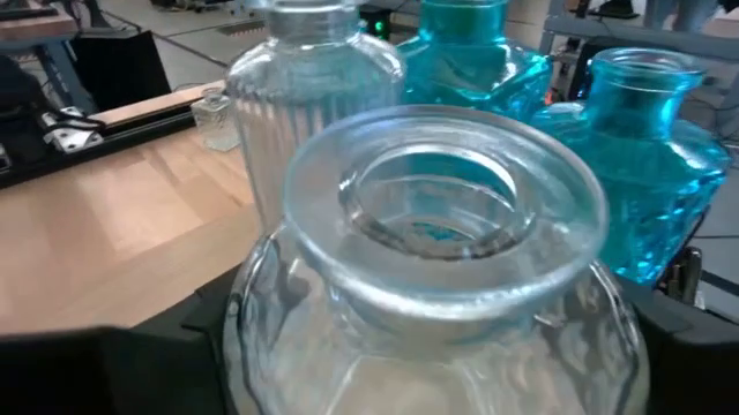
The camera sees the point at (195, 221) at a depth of 46.1 cm.
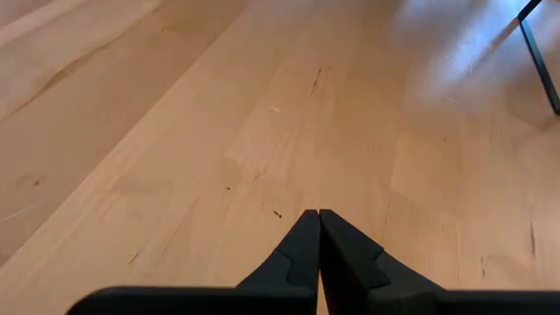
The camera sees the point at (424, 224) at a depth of 17.6 cm.
